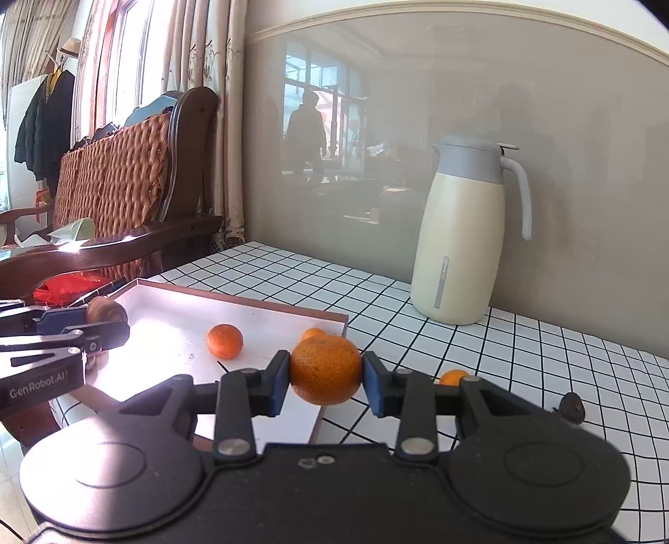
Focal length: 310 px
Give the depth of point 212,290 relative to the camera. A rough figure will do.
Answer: about 0.52m
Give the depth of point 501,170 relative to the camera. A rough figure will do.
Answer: about 0.37m
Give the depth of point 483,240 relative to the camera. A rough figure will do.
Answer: about 0.40m
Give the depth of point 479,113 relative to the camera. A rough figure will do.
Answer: about 0.44m
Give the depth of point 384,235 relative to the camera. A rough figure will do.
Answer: about 0.62m
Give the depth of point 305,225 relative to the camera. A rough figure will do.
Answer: about 0.72m
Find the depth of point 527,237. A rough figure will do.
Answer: about 0.37m
